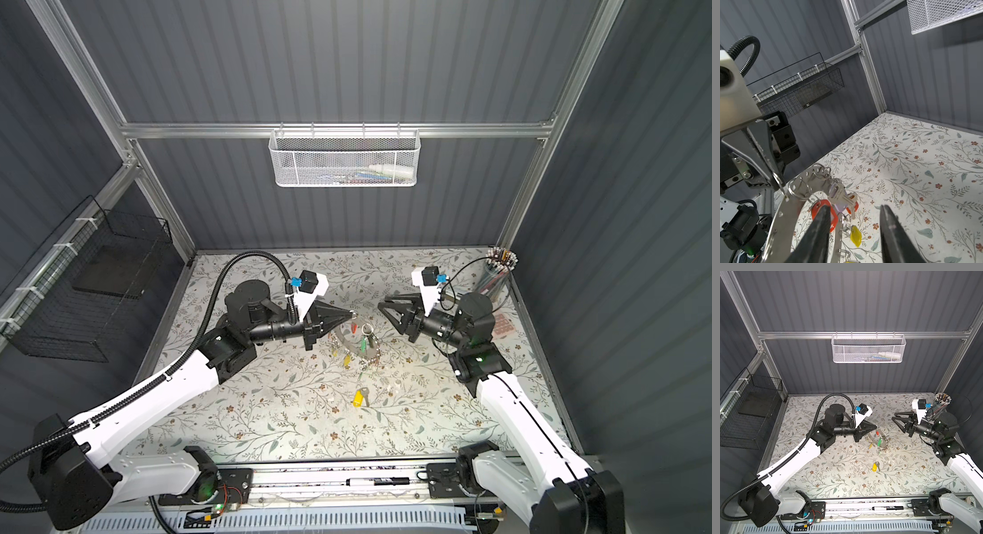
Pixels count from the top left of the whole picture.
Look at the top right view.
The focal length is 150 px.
**Question:** ok so the spot at pixel x=925, y=45 and the spot at pixel x=945, y=242, which one is further away from the camera in this shot
**Answer:** spot at pixel x=925, y=45

**Question:** Which of the spot at pixel x=818, y=40 and the spot at pixel x=720, y=215 is the camera farther from?
**Answer:** spot at pixel x=818, y=40

**Question:** What's the distance from my viewpoint to the spot at pixel x=797, y=27? I need it in m. Number only.
**Answer:** 0.664

